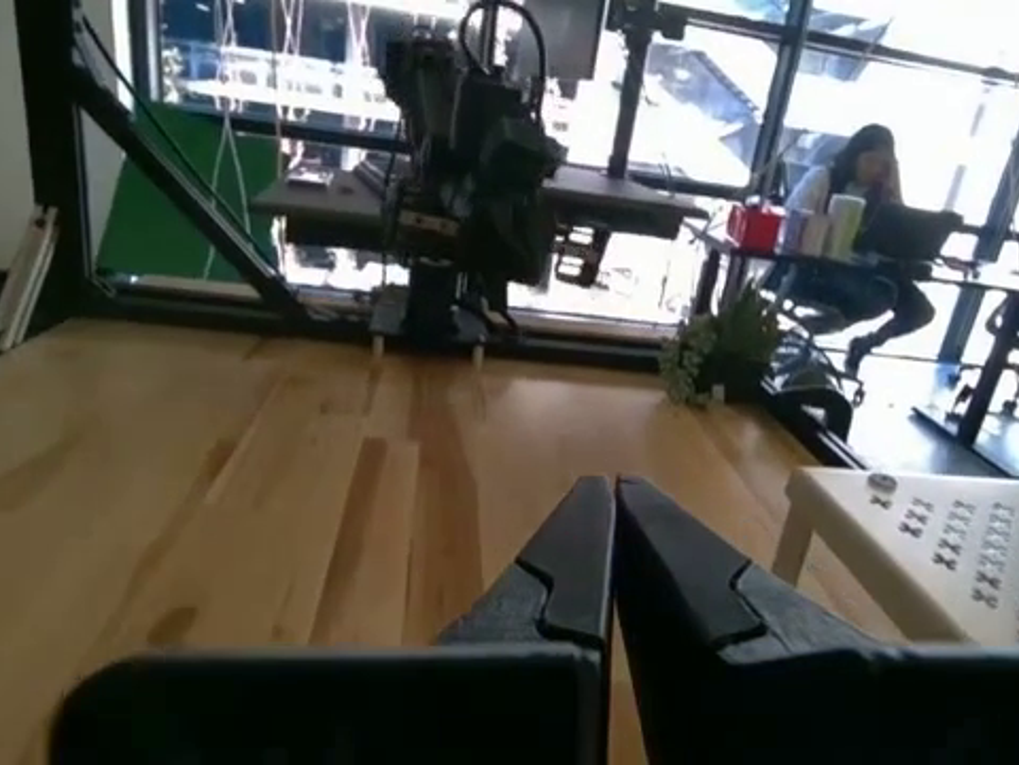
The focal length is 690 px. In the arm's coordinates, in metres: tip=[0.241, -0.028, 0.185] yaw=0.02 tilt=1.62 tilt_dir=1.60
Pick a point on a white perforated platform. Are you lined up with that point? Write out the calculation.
White perforated platform: at (990, 559)
Spot straight below the gripper: below the picture
Error right in the picture ≈ 0.130 m
Error up in the picture ≈ 0.081 m
Picture right, in the arm's axes = (cos(yaw), sin(yaw)) = (cos(0.02), sin(0.02)) = (1.000, 0.020)
Picture up, in the arm's axes = (-sin(yaw), cos(yaw)) = (-0.020, 1.000)
Move = error right · picture right + error up · picture up = 0.130 · (1.000, 0.020) + 0.081 · (-0.020, 1.000) = (0.128, 0.084) m
Goal = tip + move = (0.241, -0.028) + (0.128, 0.084) = (0.369, 0.056) m
Distance to move = √(0.128² + 0.084²) = 0.153 m
Lined up (within 0.02 m)? 0.153 ≥ 0.02, so no
